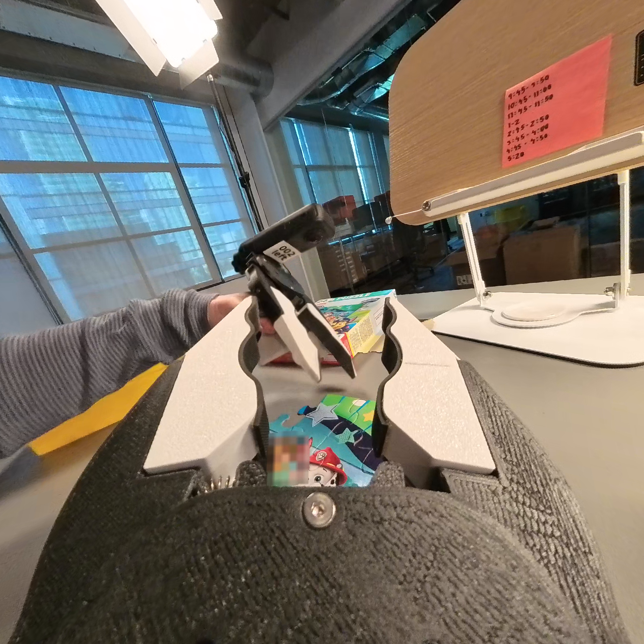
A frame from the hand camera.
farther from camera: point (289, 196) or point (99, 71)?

Point (289, 196), it's more distant.

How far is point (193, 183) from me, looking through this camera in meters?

Point (193, 183) sits about 3.17 m away.

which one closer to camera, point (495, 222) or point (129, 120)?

Going with point (129, 120).

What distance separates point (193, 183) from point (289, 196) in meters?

Approximately 1.19 m.

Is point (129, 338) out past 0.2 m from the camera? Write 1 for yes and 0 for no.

1

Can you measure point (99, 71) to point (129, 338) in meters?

Straight line: 3.63 m.

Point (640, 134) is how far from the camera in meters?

Roughly 0.20 m from the viewpoint.

